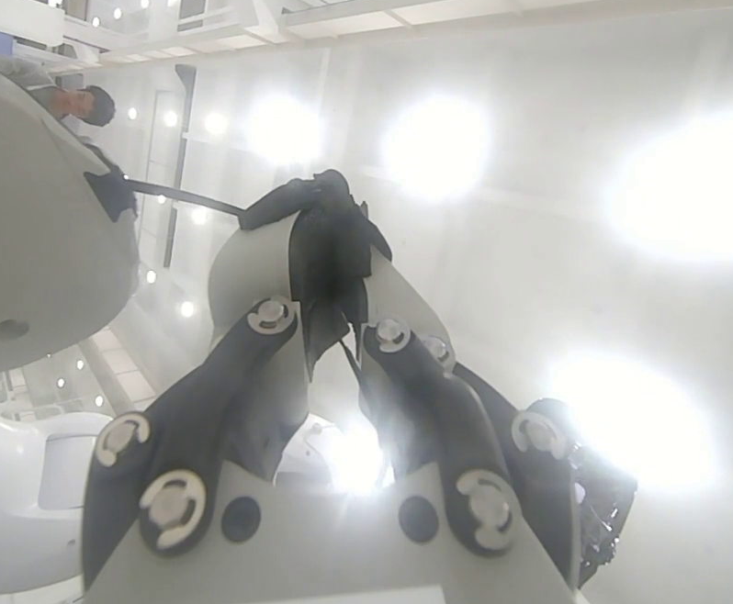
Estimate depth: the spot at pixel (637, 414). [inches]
Roughly 179 in.
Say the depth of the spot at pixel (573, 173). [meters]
Roughly 4.05 m.
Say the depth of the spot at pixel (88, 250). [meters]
Roughly 0.08 m.
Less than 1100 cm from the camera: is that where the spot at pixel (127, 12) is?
Yep.
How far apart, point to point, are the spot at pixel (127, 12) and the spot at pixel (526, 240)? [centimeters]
Roughly 620 cm.
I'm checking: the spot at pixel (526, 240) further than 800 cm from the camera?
Nope.
